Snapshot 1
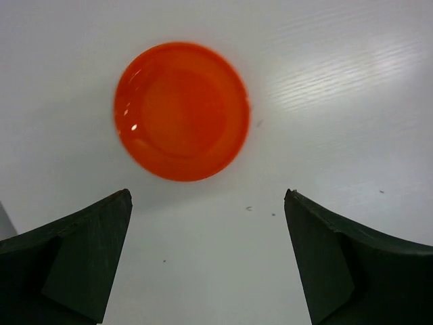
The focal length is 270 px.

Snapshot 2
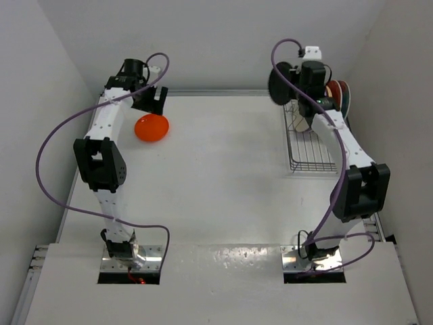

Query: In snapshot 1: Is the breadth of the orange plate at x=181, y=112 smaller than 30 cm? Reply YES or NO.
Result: YES
